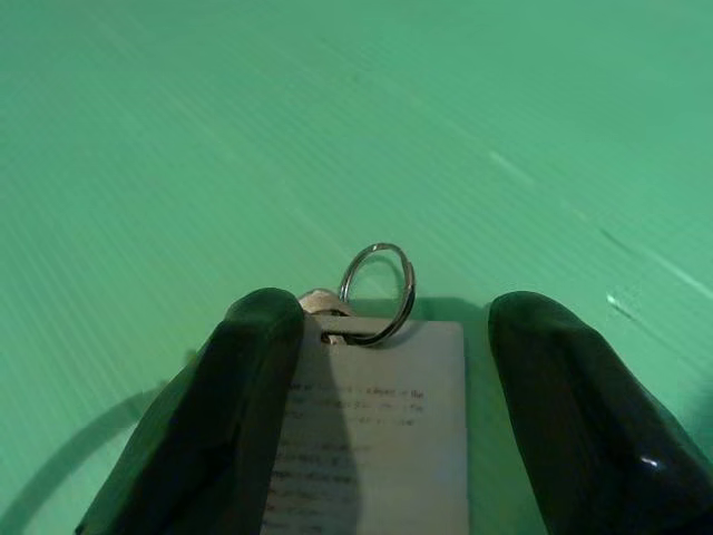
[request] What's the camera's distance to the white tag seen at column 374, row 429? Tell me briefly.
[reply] Depth: 9.3 cm.
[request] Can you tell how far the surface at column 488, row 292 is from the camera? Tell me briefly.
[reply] Depth: 11.7 cm.
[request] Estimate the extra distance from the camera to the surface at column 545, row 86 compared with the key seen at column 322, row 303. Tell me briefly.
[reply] About 3.2 cm further away.
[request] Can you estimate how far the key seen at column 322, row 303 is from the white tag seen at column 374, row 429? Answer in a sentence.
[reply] It comes to 3.5 cm.
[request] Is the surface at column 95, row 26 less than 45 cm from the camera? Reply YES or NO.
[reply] YES.
